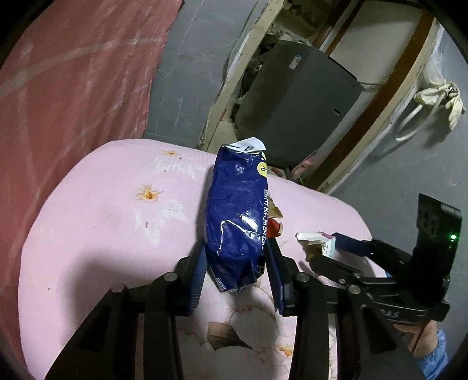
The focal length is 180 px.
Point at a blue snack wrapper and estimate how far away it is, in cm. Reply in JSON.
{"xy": [236, 211], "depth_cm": 11.9}
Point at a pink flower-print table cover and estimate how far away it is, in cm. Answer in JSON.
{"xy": [124, 215], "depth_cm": 11.0}
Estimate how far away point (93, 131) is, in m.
0.175
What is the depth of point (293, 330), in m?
0.107
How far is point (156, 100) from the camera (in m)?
0.456
